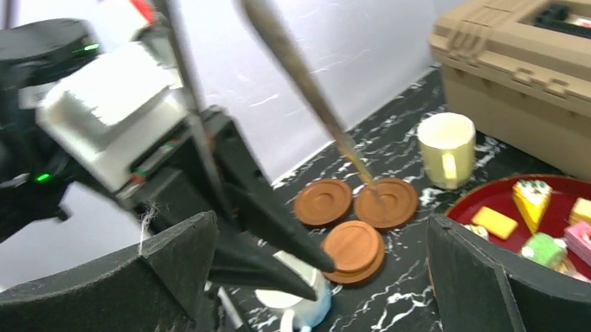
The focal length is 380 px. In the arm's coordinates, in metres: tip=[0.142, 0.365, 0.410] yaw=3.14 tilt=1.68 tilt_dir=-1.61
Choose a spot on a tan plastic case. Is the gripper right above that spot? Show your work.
Tan plastic case: pixel (590, 102)
Spot straight below the gripper: below the image
Error right in the image ≈ 0.262 m
Error up in the image ≈ 0.284 m
Image right, in the arm's axes = (cos(yaw), sin(yaw)) = (cos(3.14), sin(3.14)) = (-1.000, 0.002)
Image up, in the arm's axes = (-sin(yaw), cos(yaw)) = (-0.002, -1.000)
Move = error right × image right + error up × image up = 0.262 × (-1.000, 0.002) + 0.284 × (-0.002, -1.000) = (-0.263, -0.283) m
Goal = tip + move = (0.142, 0.365) + (-0.263, -0.283) = (-0.121, 0.082) m
Length of the move = √((-0.263)² + (-0.283)²) = 0.386 m
Lined up (within 0.02 m)? 0.386 ≥ 0.02, so no
